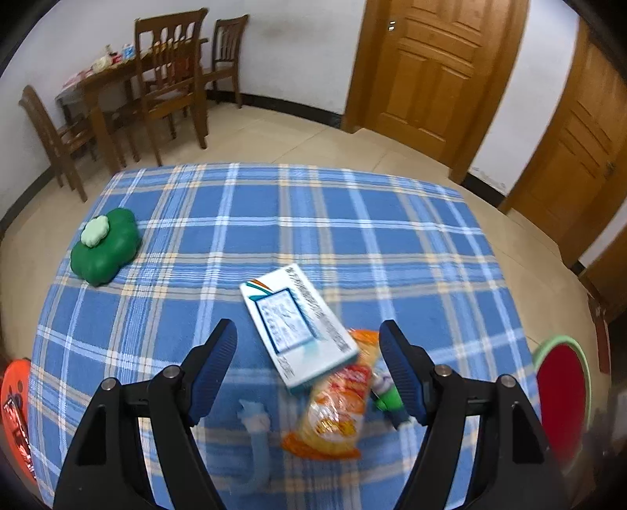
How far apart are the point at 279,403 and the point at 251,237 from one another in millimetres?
152

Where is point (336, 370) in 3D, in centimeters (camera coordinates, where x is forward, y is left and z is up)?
(14.1, -1.7, -7.0)

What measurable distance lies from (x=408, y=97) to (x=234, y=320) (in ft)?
6.196

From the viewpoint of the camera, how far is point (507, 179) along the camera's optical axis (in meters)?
1.182

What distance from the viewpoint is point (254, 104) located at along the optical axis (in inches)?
71.60

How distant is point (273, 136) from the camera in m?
1.486

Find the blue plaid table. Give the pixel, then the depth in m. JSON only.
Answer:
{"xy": [353, 220], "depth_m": 0.258}

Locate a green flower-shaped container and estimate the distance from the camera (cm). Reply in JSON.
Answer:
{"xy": [105, 245], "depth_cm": 17.3}

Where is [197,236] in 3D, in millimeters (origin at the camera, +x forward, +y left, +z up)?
(223, 114, 23)

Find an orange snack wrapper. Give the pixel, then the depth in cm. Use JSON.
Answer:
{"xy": [337, 408], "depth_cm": 12.9}

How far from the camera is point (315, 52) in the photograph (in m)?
1.256

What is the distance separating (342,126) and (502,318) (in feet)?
5.855

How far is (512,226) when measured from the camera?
50.19 inches

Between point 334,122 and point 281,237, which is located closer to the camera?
point 281,237

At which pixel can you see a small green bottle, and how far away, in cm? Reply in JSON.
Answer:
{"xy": [386, 396], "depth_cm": 14.0}

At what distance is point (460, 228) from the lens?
0.909 feet

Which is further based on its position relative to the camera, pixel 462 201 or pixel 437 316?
pixel 462 201

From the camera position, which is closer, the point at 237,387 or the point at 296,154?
the point at 237,387

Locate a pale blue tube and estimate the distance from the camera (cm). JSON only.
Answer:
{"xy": [257, 439], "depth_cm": 11.5}

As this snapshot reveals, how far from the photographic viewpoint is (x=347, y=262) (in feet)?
0.732

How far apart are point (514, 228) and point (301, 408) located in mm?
1876

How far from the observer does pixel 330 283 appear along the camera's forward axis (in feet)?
0.679
